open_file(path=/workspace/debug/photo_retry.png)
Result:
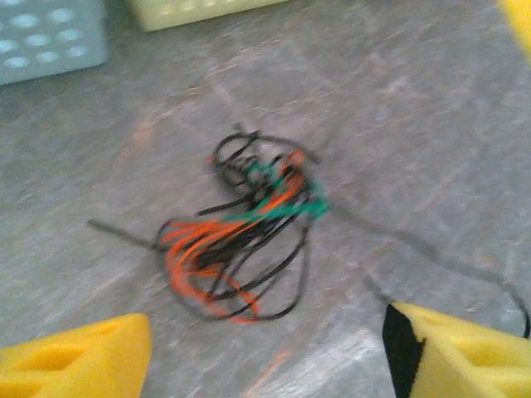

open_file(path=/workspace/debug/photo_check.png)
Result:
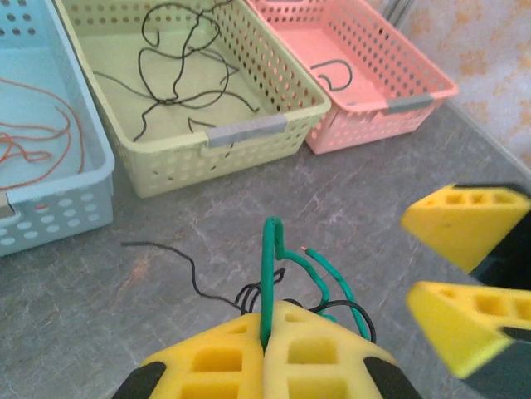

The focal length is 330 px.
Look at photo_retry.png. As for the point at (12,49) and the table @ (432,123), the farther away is the table @ (432,123).
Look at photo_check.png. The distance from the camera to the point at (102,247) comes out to 276 millimetres.
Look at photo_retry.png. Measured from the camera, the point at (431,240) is 256 millimetres away.
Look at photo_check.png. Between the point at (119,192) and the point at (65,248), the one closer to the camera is the point at (65,248).
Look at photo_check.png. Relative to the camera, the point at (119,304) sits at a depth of 254 millimetres.
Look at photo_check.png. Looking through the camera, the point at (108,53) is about 413 millimetres away.
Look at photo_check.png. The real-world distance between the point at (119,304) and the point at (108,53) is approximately 323 millimetres.
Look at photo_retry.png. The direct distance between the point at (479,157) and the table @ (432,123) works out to 55 millimetres.
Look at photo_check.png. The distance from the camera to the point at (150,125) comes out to 361 millimetres.
